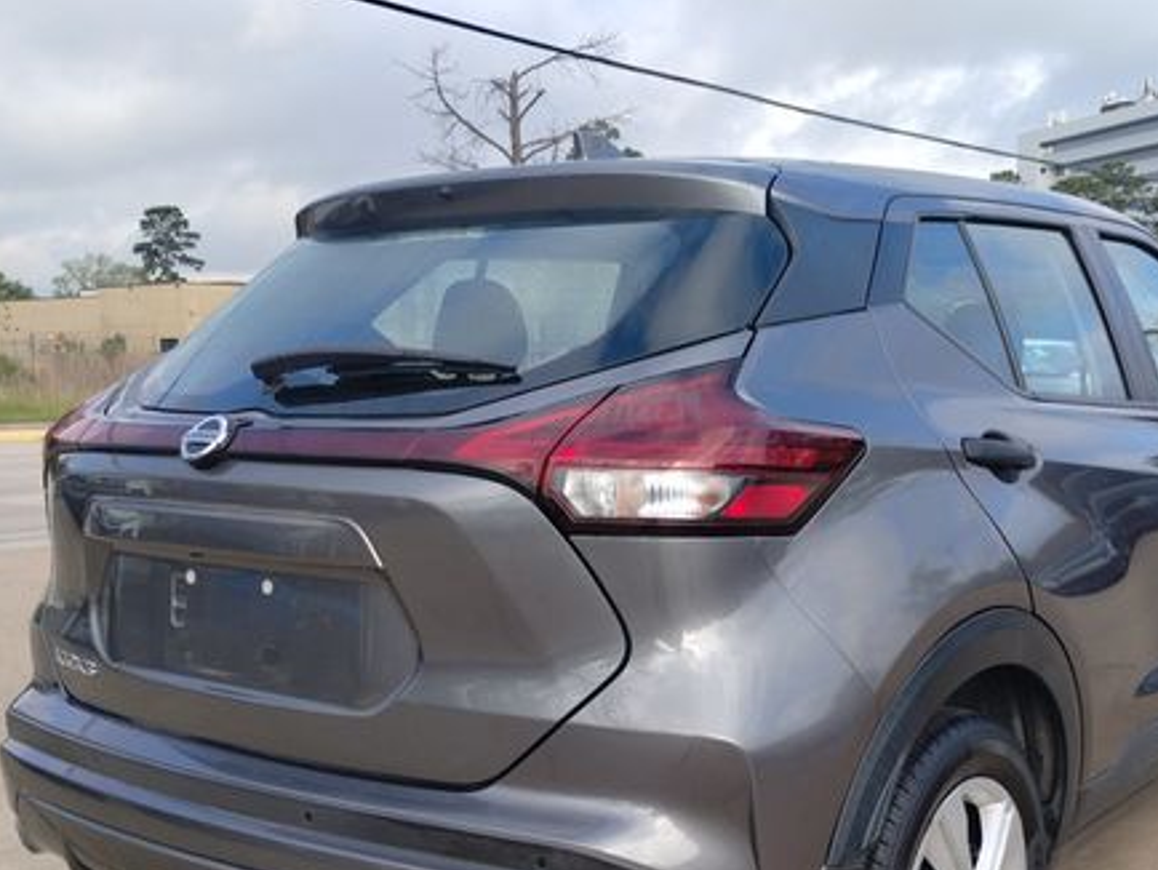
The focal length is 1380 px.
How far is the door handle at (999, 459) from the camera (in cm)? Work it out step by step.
Edge pixels: (964, 438), (1032, 469)
Actual size ≈ 11.7 cm
Size in the image = sqrt((1032 - 964)^2 + (469 - 438)^2) = 75 px
Distance from the camera = focal length * actual size / size in the image = 1380 * 11.7 / 75 = 215.3 cm
